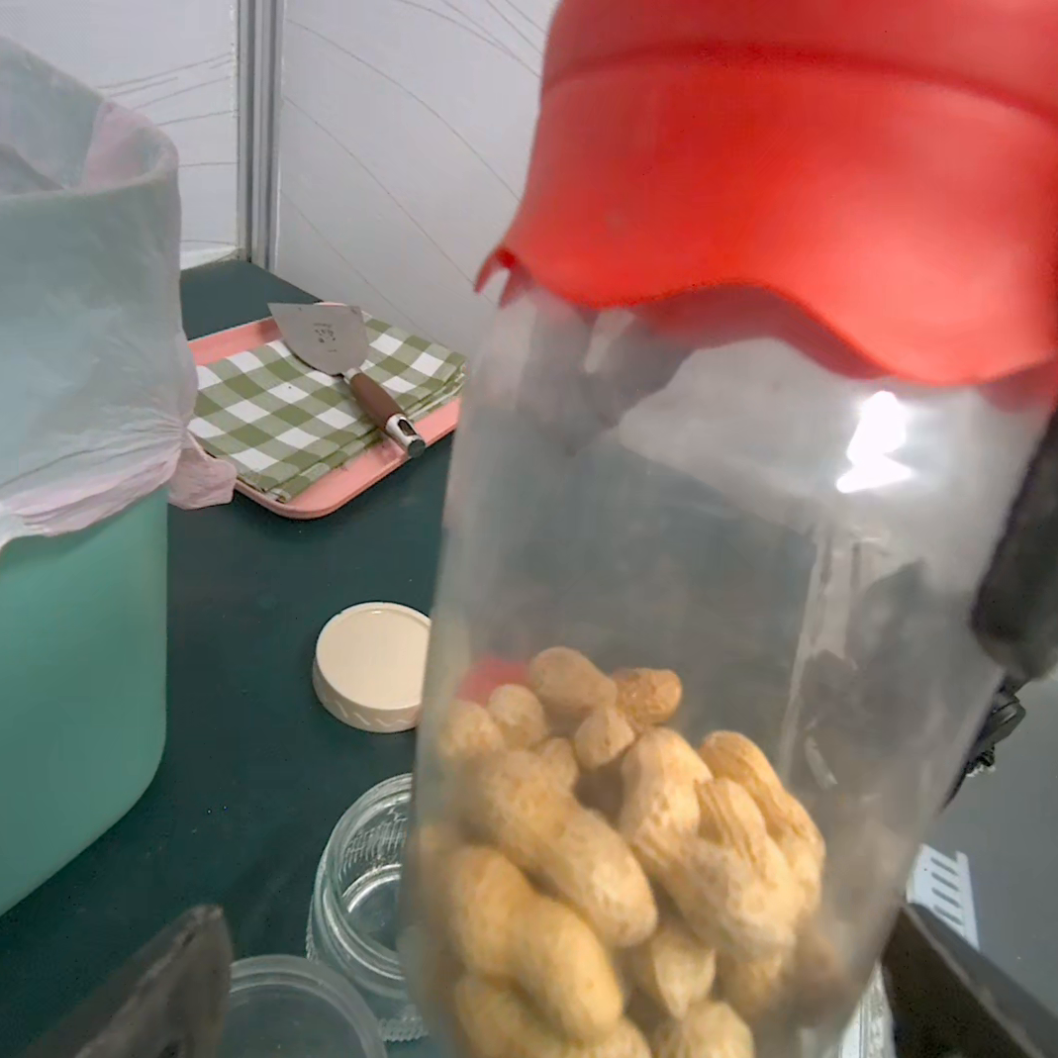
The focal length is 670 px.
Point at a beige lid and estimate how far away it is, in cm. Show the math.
Pixel: (370, 645)
Edges: (361, 728), (377, 601)
Apparent size = √((377 - 361)² + (728 - 601)²) = 128 px
True size ≈ 7.8 cm
Distance = focal length · true size / apparent size = 670 · 7.8 / 128 = 40.8 cm
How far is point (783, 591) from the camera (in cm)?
6.1
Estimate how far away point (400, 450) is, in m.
0.567
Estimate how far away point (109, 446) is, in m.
0.178
